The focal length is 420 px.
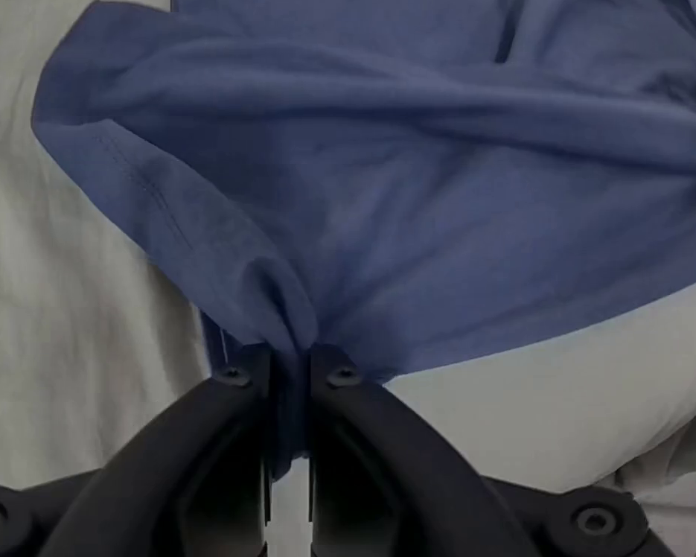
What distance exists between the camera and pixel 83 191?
13.0 cm

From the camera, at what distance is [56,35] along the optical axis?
0.149 metres

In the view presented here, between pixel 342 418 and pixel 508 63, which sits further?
pixel 508 63

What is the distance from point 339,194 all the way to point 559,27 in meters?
0.210

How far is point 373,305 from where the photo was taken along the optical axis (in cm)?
14.1

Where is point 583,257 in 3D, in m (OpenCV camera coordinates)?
(0.104, -0.004, 0.171)

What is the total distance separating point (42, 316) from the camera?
4.61 inches

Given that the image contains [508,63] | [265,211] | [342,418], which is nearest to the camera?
[342,418]

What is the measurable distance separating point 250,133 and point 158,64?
50 mm

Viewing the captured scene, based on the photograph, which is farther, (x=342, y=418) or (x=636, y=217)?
(x=636, y=217)

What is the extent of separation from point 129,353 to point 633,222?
22.1 cm

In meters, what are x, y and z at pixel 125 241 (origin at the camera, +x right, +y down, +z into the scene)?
(-0.075, -0.010, 0.129)

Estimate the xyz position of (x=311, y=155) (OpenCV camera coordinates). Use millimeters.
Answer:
(-13, -46, 152)

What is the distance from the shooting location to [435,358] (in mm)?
148

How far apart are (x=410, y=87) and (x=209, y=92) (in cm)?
7.9

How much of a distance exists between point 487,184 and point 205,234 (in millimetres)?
111

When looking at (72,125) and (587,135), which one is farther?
(587,135)

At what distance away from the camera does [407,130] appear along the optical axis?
0.533 feet

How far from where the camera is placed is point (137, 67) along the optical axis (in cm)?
14.0

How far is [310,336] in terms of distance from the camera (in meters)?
0.122

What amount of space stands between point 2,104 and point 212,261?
0.130m

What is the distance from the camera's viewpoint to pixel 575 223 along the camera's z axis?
172 mm

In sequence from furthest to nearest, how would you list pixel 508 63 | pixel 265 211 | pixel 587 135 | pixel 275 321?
pixel 508 63 → pixel 587 135 → pixel 265 211 → pixel 275 321
